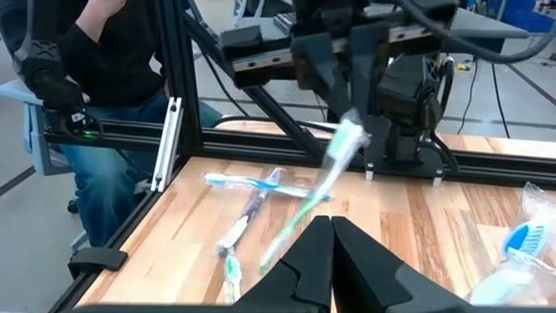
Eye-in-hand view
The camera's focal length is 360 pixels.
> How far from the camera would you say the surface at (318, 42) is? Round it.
Around 27 centimetres
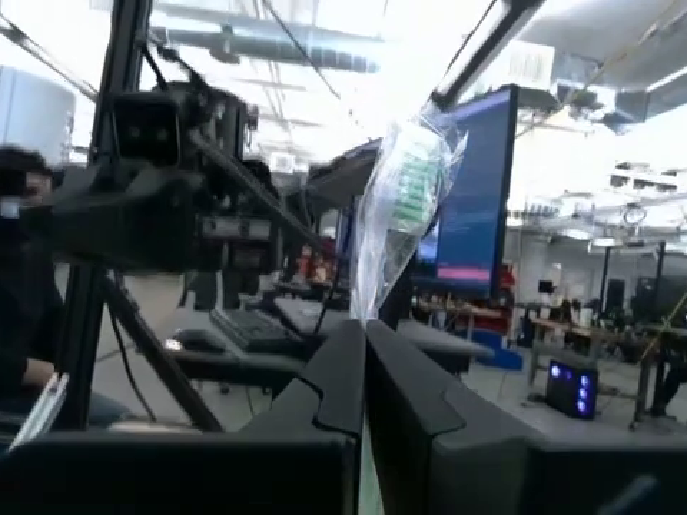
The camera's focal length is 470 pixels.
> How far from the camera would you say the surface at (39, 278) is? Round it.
Around 125 centimetres
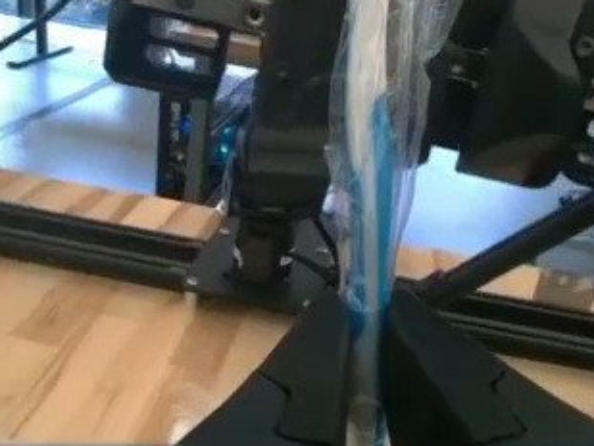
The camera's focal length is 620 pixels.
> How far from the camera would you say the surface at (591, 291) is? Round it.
Around 64 centimetres
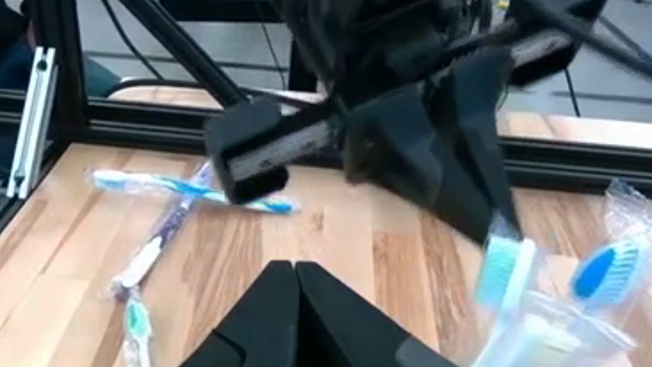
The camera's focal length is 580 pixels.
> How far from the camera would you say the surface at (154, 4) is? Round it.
Around 52 centimetres
